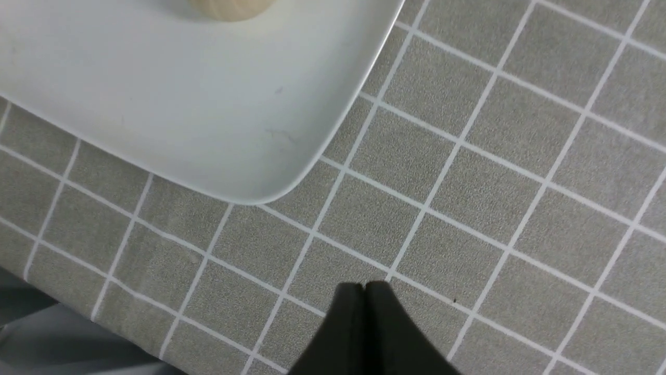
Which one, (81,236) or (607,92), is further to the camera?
(81,236)

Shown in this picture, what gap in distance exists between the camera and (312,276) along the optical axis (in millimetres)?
253

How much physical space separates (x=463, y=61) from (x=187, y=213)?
0.164 meters

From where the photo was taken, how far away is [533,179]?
0.780 ft

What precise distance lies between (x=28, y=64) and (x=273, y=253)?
16.5 cm

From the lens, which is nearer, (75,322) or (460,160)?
(460,160)

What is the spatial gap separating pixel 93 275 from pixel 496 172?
0.225 metres

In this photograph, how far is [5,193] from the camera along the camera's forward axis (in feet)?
0.867

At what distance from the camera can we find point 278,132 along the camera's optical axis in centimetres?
24.3

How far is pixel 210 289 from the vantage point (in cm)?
25.9

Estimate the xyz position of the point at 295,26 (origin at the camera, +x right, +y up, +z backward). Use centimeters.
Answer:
(-2.3, 8.5, -23.7)

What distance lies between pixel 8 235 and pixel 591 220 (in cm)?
31.4

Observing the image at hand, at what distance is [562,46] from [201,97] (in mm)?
182

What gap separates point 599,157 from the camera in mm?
234

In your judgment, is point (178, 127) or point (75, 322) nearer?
point (178, 127)

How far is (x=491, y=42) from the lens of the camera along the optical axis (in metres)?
0.233

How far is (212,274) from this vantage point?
0.258 meters

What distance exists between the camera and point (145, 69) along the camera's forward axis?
0.808 ft

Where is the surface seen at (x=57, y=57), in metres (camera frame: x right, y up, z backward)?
(-0.150, 0.073, -0.249)

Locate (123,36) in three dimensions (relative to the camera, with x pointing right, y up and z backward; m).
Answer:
(-0.113, 0.083, -0.246)

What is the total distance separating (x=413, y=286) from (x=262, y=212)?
0.089m
